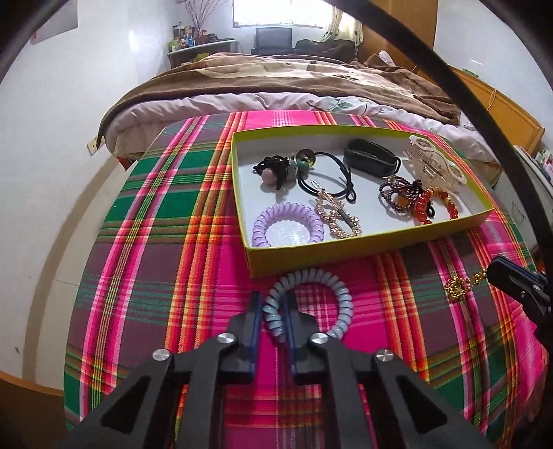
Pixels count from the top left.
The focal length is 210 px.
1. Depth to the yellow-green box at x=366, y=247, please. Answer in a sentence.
It's 13.0 centimeters away.
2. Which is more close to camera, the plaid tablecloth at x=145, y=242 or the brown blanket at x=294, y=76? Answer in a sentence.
The nearer one is the plaid tablecloth.
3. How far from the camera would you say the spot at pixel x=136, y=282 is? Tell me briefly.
Maybe 13.4 centimeters.
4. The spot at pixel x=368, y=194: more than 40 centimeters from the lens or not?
No
